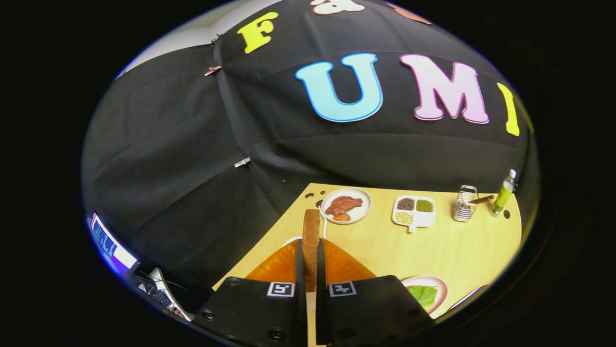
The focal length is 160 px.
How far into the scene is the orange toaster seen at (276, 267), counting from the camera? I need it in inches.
Around 3.6 in.
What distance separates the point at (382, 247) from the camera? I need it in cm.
It's 40.7 cm away.
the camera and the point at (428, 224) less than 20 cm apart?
no
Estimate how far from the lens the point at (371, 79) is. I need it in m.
Depth: 0.433 m.
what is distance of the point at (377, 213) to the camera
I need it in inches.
Approximately 21.5 in.
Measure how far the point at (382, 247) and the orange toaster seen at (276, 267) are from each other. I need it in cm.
It's about 42.9 cm.
